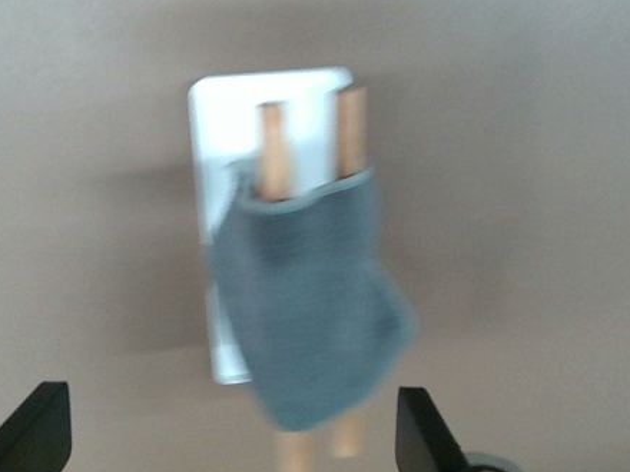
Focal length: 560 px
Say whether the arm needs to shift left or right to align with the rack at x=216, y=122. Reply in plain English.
To reach the rack at x=216, y=122, the hand has to go left.
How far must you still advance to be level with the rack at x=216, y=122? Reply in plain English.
Along the tool axis, the rack at x=216, y=122 sits beyond the tool tip by 8.7 in.
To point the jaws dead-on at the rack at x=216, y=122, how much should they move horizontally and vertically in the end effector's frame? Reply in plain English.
The in-plane displacement from the gripper axis to the rack at x=216, y=122 amounts to 1.0 in to the left and 4.0 in up.
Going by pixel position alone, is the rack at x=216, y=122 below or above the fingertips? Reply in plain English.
In the photo, the rack at x=216, y=122 is above the fingertips.
